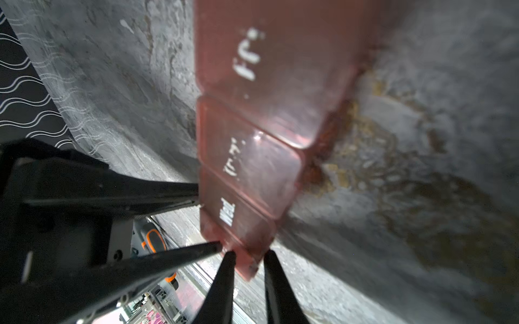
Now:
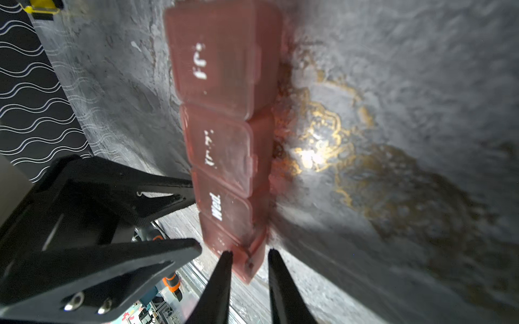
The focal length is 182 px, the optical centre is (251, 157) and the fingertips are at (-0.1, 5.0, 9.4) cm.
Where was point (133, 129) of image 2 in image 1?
[123, 120]
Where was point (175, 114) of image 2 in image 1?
[177, 110]
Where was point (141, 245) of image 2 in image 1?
[146, 262]
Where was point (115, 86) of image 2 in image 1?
[100, 70]
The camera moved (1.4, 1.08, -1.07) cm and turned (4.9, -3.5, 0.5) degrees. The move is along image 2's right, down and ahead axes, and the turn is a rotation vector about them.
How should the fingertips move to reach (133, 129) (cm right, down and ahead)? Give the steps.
Match in image 1: (123, 120)
Lens distortion: small
Corrected for the turn = (123, 120) rotated by (-4.9, 3.5, -0.5) degrees = (140, 138)
Shift in y = 138 - 129 = 9 px, too small to triangulate
Estimated depth ≈ 20.1 cm
Right of the camera ≈ -12.9 cm
Down from the camera ≈ -2.9 cm
From the fingertips = (right, down, depth) - fingertips = (-12.9, -2.9, 20.1) - (-0.1, 5.0, 9.4) = (-12.8, -7.9, 10.7) cm
Would the fingertips close on that exact spot? no
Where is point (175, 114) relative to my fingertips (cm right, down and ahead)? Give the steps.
Match in image 1: (177, 110)
Lens distortion: small
Corrected for the turn = (177, 110) rotated by (-4.9, 3.5, -0.5) degrees = (191, 128)
Shift in x = 191 - 175 = 16 px
Pixels from centre = 191 - 251 = -60 px
Depth = (focal length · move right - pixels from centre · move ahead) / shift = (182 · 1.4 - (-60) · (-1.07)) / 16 = (254.8 - 64.2) / 16 = 190.6 / 16 = 11.9 cm
Right of the camera ≈ -4.9 cm
Down from the camera ≈ -2.6 cm
From the fingertips = (right, down, depth) - fingertips = (-4.9, -2.6, 11.9) - (-0.1, 5.0, 9.4) = (-4.8, -7.6, 2.5) cm
Would the fingertips close on that exact spot? no
